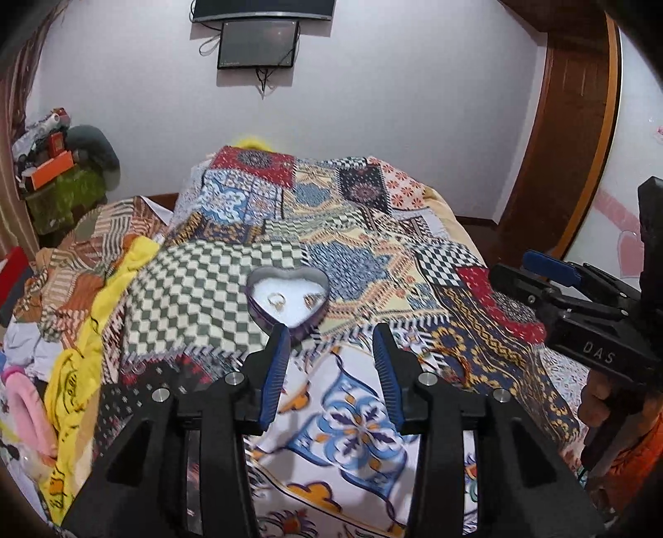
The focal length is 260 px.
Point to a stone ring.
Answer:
[312, 300]

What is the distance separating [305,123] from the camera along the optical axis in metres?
1.276

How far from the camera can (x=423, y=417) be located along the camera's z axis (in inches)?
2.36

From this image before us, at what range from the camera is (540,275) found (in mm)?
162

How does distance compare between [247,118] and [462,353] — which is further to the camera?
[247,118]

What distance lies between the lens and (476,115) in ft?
4.483

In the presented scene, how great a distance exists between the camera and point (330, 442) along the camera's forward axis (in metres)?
0.153

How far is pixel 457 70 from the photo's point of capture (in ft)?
3.734

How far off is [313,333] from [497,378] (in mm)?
209

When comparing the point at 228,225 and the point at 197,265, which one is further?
the point at 228,225

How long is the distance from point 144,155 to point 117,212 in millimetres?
674

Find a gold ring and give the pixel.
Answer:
[277,299]

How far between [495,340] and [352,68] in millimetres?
1455

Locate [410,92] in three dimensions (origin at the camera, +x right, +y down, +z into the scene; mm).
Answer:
(474, -1061, 1229)

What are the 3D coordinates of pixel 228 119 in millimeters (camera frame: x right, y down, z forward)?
(-569, -812, 1150)

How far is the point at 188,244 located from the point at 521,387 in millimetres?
464

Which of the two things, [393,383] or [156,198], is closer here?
[393,383]

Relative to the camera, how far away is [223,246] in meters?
0.353

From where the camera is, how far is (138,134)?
1.009 meters

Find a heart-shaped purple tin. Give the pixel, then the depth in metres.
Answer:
(254,295), 0.281 metres
